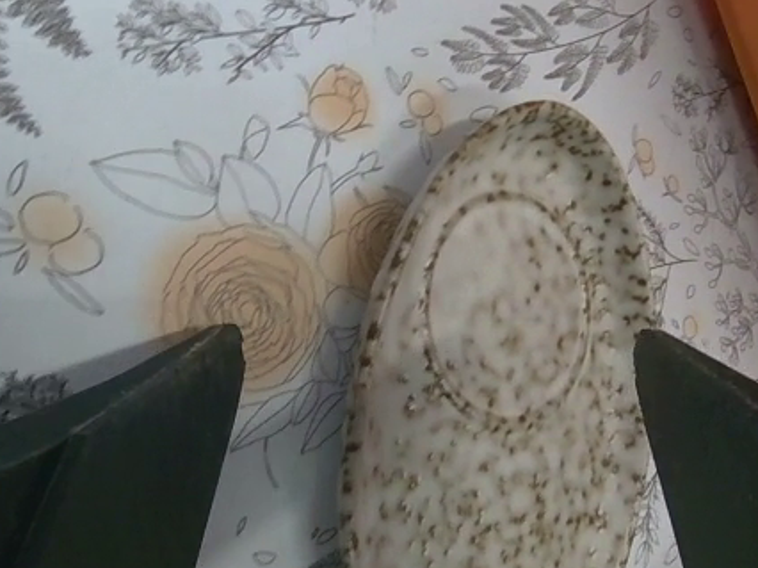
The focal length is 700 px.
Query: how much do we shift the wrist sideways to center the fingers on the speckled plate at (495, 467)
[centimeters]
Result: 1.6 centimeters right
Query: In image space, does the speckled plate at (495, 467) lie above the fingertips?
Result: no
